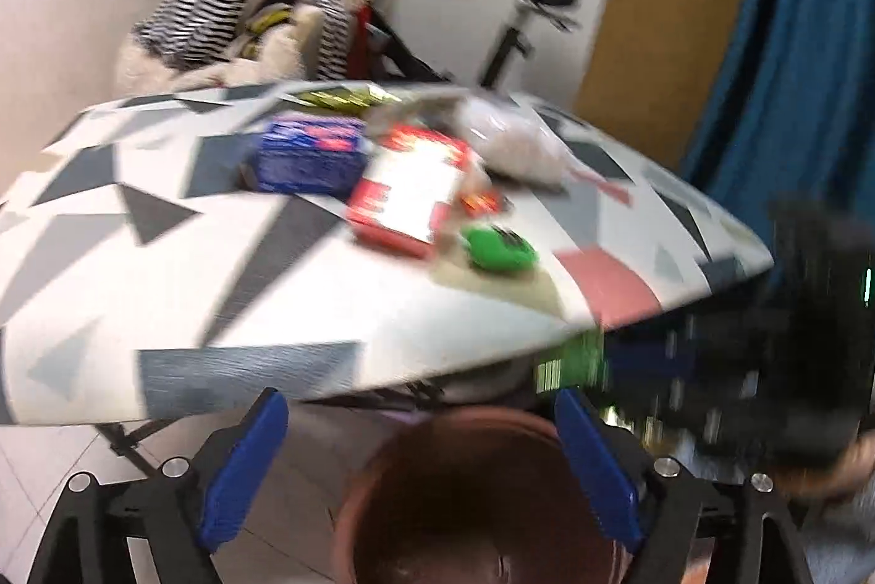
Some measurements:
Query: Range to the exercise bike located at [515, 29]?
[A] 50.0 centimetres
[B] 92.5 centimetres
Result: [B]
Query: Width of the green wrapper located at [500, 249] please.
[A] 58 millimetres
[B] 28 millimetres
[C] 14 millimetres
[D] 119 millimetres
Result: [B]
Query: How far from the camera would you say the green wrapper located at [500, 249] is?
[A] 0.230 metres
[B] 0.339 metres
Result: [A]
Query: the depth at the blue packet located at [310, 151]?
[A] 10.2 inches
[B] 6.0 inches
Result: [A]
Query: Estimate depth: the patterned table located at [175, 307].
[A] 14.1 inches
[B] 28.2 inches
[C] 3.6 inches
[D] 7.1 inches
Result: [D]
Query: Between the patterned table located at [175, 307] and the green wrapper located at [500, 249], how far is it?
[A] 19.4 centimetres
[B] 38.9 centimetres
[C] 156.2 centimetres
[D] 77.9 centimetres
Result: [A]
